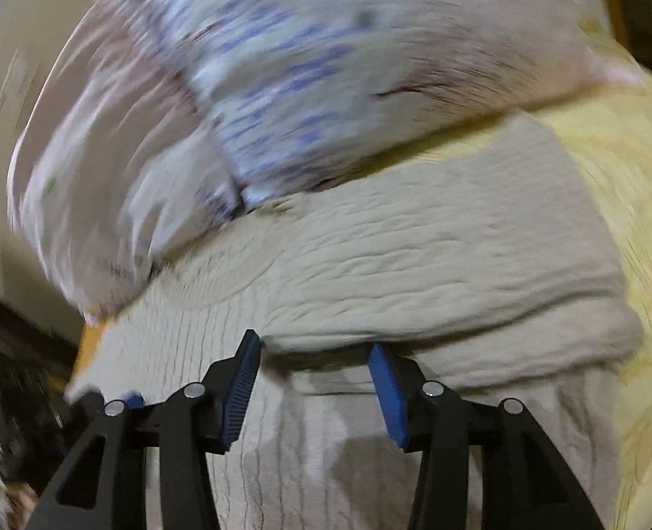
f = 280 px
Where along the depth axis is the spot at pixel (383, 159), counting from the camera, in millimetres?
217 mm
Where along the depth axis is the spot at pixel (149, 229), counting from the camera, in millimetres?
277 mm
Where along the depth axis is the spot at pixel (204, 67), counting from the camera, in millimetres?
174 mm
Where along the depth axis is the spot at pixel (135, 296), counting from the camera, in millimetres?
364 mm
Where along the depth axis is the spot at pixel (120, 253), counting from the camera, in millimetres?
304 mm
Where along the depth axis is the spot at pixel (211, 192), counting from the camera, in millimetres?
265 mm
